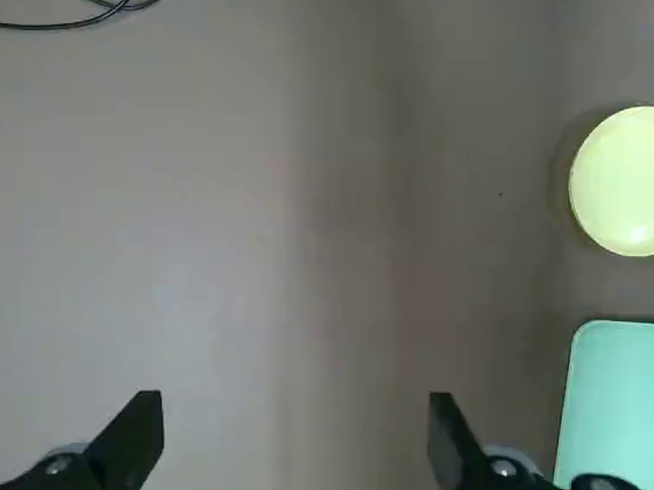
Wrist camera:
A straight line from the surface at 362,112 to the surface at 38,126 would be 14.7 inches long.
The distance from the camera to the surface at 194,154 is 20.8 inches.
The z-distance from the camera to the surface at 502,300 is 22.7 inches.
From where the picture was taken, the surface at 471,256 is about 22.4 inches away.
